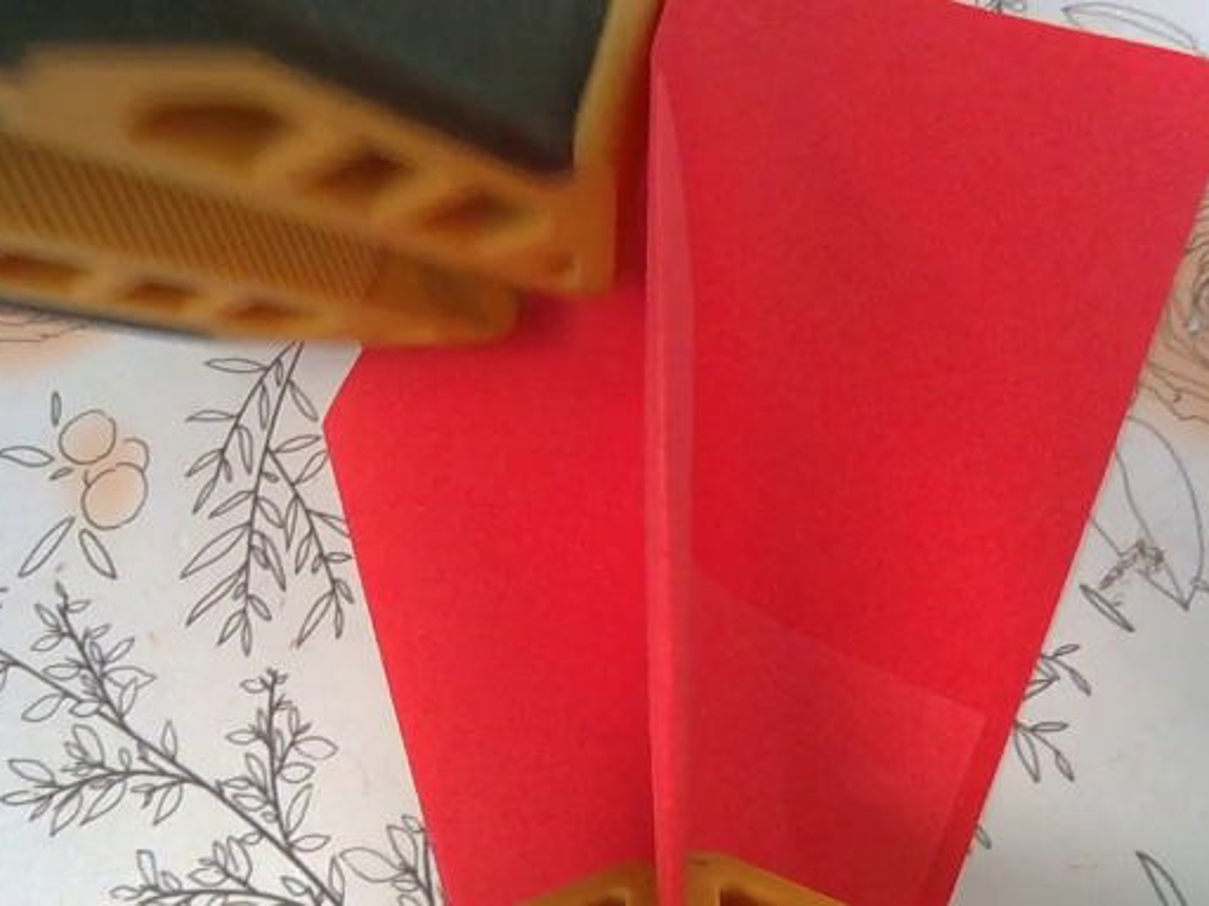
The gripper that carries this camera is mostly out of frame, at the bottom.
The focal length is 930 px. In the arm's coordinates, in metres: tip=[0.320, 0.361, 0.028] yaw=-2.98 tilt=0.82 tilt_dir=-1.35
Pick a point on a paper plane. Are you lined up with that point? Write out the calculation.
Paper plane: pixel (900, 355)
Spot straight below the gripper: (677, 904)
Gap right in the picture ≈ 0.030 m
Gap up in the picture ≈ 0.068 m
Picture right, in the arm's axes = (cos(yaw), sin(yaw)) = (cos(-2.98), sin(-2.98)) = (-0.987, -0.161)
Picture up, in the arm's axes = (-sin(yaw), cos(yaw)) = (0.161, -0.987)
Move = gap right × picture right + gap up × picture up = 0.030 × (-0.987, -0.161) + 0.068 × (0.161, -0.987) = (-0.019, -0.072) m
Goal = tip + move = (0.320, 0.361) + (-0.019, -0.072) = (0.301, 0.289) m
Distance to move = √((-0.019)² + (-0.072)²) = 0.074 m
Lined up (within 0.02 m)? 0.074 ≥ 0.02, so no
